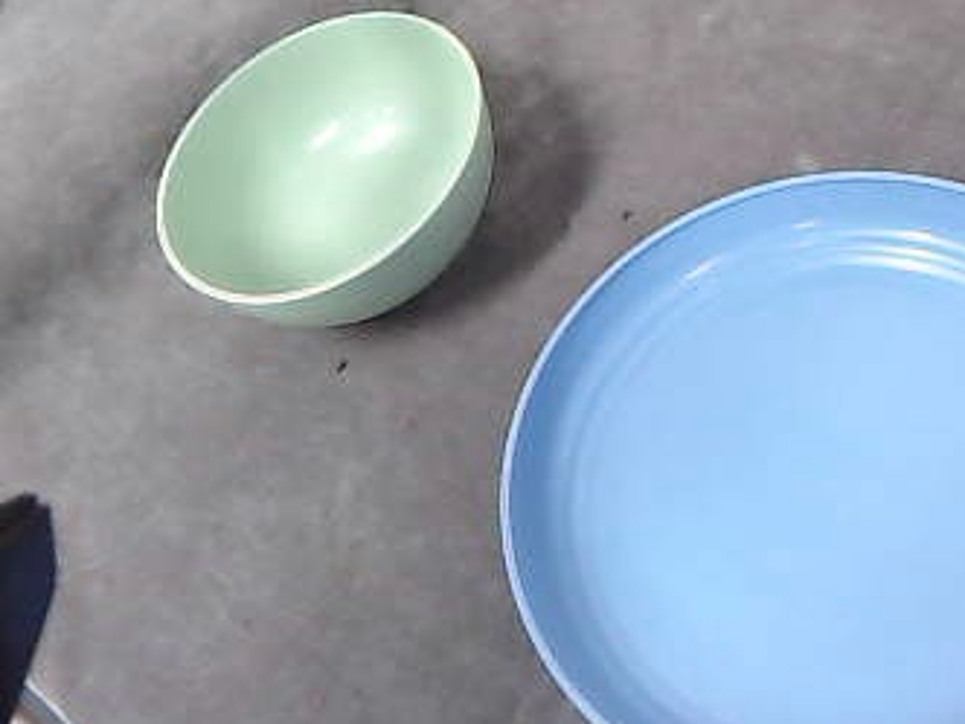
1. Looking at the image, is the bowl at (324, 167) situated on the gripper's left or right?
left
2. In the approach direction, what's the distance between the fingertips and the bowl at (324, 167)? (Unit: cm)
42.2
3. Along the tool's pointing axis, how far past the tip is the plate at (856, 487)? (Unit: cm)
23.2
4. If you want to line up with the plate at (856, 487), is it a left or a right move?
right
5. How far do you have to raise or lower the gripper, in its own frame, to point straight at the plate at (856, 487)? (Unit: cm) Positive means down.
14.4
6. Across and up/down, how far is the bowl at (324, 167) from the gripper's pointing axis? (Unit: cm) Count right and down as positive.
(-8.9, 10.8)
